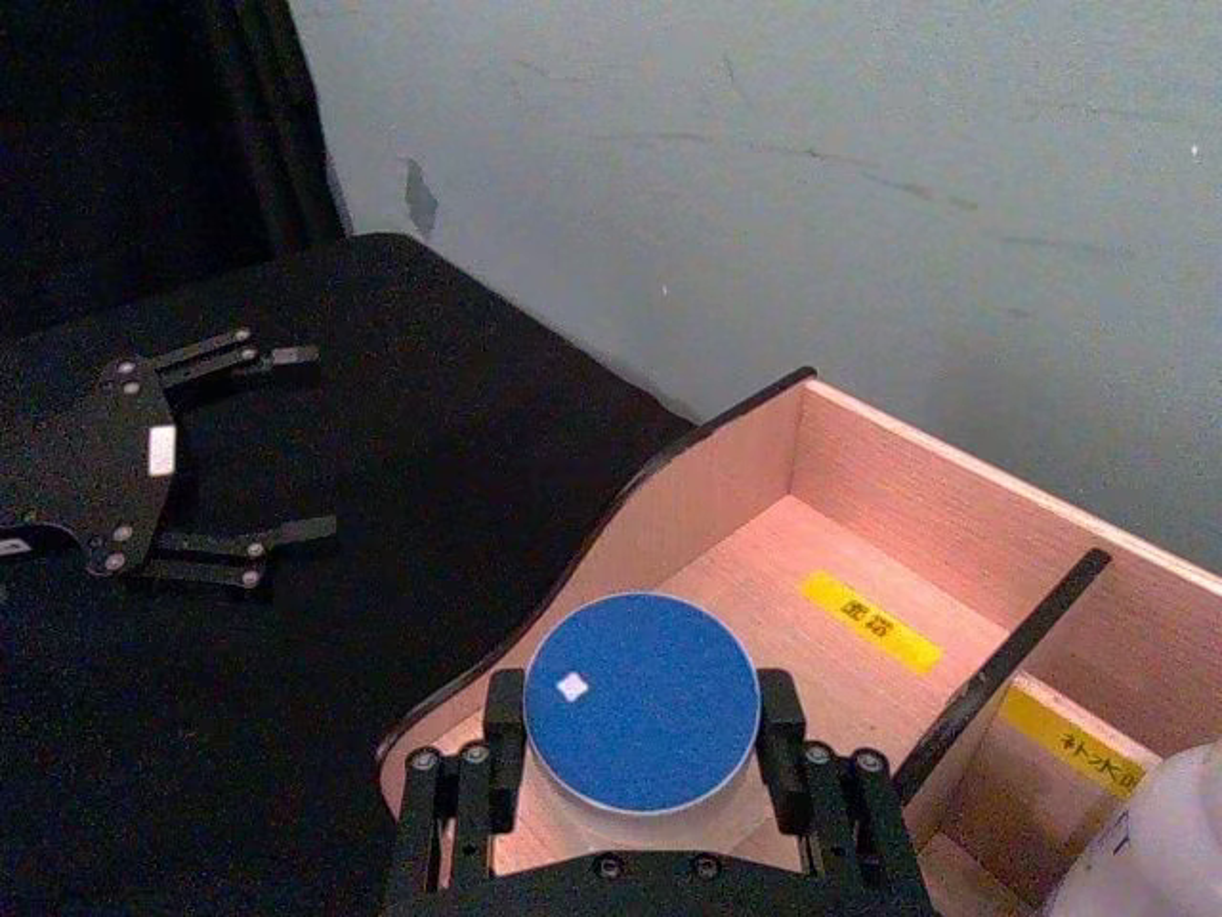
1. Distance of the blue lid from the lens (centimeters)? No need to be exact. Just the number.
15
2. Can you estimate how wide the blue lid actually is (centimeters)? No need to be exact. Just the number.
5
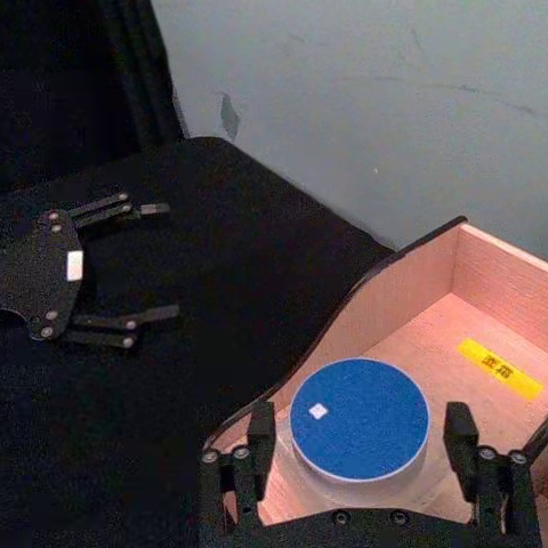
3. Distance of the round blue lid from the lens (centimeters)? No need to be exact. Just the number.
15
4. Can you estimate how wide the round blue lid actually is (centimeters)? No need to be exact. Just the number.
5
